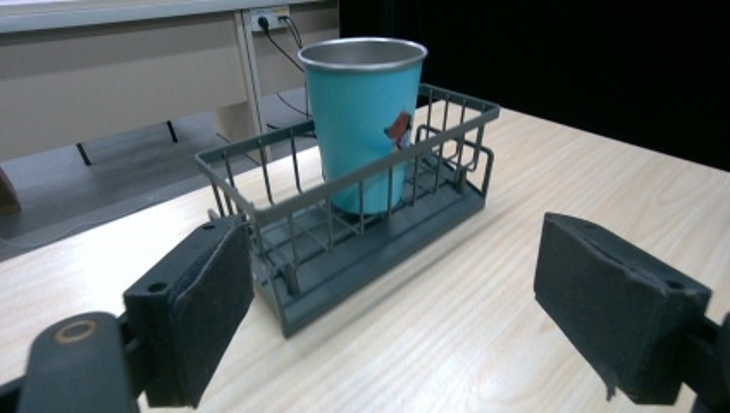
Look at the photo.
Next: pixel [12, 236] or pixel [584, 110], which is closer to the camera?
pixel [584, 110]
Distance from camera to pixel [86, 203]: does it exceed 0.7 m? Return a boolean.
true
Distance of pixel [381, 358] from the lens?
about 0.237 m
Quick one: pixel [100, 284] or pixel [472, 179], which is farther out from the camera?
pixel [472, 179]
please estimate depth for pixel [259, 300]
about 0.278 m
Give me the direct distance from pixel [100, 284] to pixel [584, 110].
about 0.903 m
